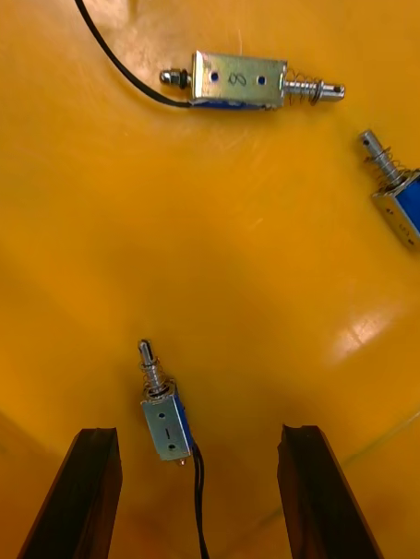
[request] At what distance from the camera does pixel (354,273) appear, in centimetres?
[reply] 15.0
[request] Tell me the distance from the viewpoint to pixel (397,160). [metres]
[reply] 0.138
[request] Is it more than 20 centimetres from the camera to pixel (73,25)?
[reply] No.
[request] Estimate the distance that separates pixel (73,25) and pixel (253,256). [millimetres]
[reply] 101
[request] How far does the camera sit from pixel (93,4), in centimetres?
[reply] 11.3
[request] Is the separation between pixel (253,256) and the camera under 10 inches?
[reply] Yes.
